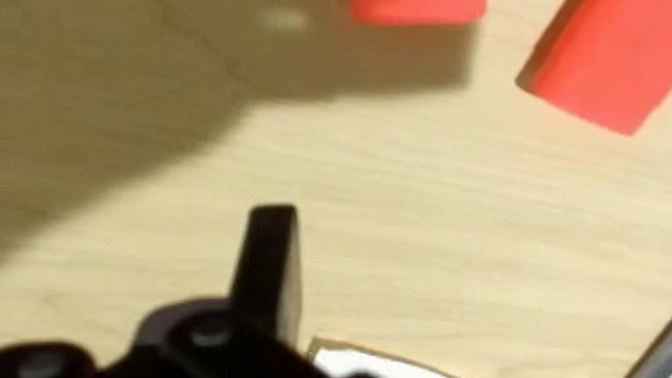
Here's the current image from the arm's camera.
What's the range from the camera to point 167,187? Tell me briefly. In this image, the depth of point 167,187 is roughly 35 centimetres.
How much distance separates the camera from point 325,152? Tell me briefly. Along the camera's viewing axis, point 325,152 is 34 centimetres out.
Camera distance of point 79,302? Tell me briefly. Seen from the camera, point 79,302 lies at a depth of 38 centimetres.
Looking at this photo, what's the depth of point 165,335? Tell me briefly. In camera coordinates, point 165,335 has a depth of 12 centimetres.
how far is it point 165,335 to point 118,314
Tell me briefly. Between point 165,335 and point 118,314, the distance is 28 centimetres.
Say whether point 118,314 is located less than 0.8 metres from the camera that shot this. yes
